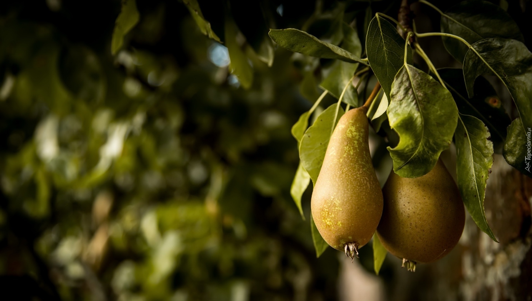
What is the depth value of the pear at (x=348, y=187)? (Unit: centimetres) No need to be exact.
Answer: Roughly 34 centimetres.
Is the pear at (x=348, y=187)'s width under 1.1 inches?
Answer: no
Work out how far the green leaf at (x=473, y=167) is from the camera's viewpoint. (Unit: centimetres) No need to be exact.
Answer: 36 centimetres from the camera.
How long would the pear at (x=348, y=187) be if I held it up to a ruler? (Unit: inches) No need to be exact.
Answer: That's around 4 inches.
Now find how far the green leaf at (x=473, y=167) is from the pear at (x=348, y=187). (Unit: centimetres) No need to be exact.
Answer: About 10 centimetres, straight-line.
